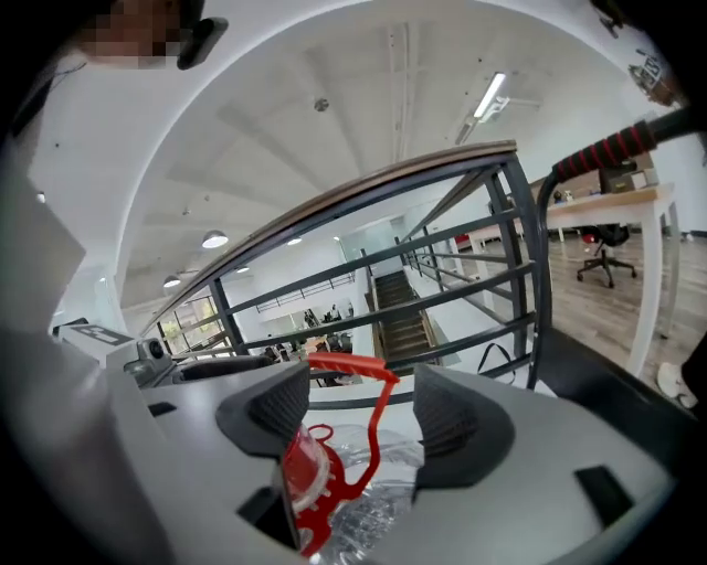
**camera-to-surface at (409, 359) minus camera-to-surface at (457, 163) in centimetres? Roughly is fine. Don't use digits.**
fourteen centimetres

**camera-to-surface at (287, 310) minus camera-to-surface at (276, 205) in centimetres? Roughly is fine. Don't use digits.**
two hundred forty centimetres

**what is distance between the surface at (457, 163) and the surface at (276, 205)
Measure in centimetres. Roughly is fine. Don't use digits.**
five hundred ninety-five centimetres

